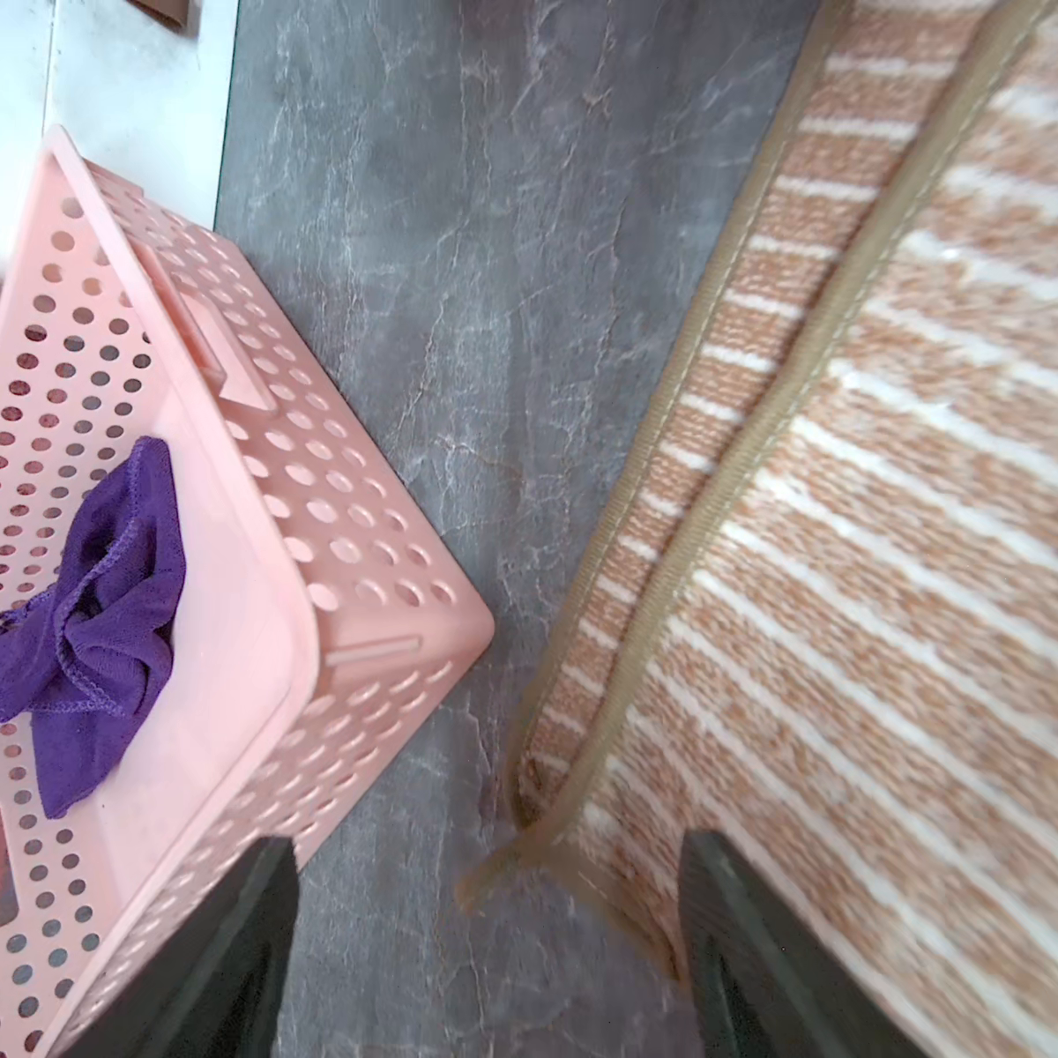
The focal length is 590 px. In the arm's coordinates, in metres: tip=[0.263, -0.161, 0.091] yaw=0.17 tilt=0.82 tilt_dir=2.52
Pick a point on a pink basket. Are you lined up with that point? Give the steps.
Pink basket: pixel (309, 696)
Where the gripper would land if lowered vertically: (670, 743)
Error right in the picture ≈ -0.044 m
Error up in the picture ≈ 0.020 m
Picture right, in the arm's axes = (cos(yaw), sin(yaw)) = (cos(0.17), sin(0.17)) = (0.986, 0.169)
Picture up, in the arm's axes = (-sin(yaw), cos(yaw)) = (-0.169, 0.986)
Move = error right * picture right + error up * picture up = -0.044 * (0.986, 0.169) + 0.020 * (-0.169, 0.986) = (-0.047, 0.012) m
Goal = tip + move = (0.263, -0.161) + (-0.047, 0.012) = (0.216, -0.149) m
Length of the move = sqrt((-0.047)^2 + 0.012^2) = 0.049 m
Lined up (within 0.02 m)? 0.049 >= 0.02, so no
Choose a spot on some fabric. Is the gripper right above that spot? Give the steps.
Fabric: pixel (984, 674)
Where the gripper would land if lowered vertically: (670, 743)
Error right in the picture ≈ 0.066 m
Error up in the picture ≈ 0.023 m
Picture right, in the arm's axes = (cos(yaw), sin(yaw)) = (cos(0.17), sin(0.17)) = (0.986, 0.169)
Picture up, in the arm's axes = (-sin(yaw), cos(yaw)) = (-0.169, 0.986)
Move = error right * picture right + error up * picture up = 0.066 * (0.986, 0.169) + 0.023 * (-0.169, 0.986) = (0.061, 0.034) m
Goal = tip + move = (0.263, -0.161) + (0.061, 0.034) = (0.324, -0.127) m
Length of the move = sqrt(0.061^2 + 0.034^2) = 0.070 m
Lined up (within 0.02 m)? 0.070 >= 0.02, so no
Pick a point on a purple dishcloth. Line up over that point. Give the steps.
Purple dishcloth: pixel (73, 659)
Where the gripper would land if lowered vertically: (670, 743)
Error right in the picture ≈ -0.298 m
Error up in the picture ≈ 0.003 m
Picture right, in the arm's axes = (cos(yaw), sin(yaw)) = (cos(0.17), sin(0.17)) = (0.986, 0.169)
Picture up, in the arm's axes = (-sin(yaw), cos(yaw)) = (-0.169, 0.986)
Move = error right * picture right + error up * picture up = -0.298 * (0.986, 0.169) + 0.003 * (-0.169, 0.986) = (-0.294, -0.047) m
Goal = tip + move = (0.263, -0.161) + (-0.294, -0.047) = (-0.031, -0.208) m
Length of the move = sqrt((-0.294)^2 + (-0.047)^2) = 0.298 m
Lined up to begin with (within 0.02 m)? 0.298 >= 0.02, so no
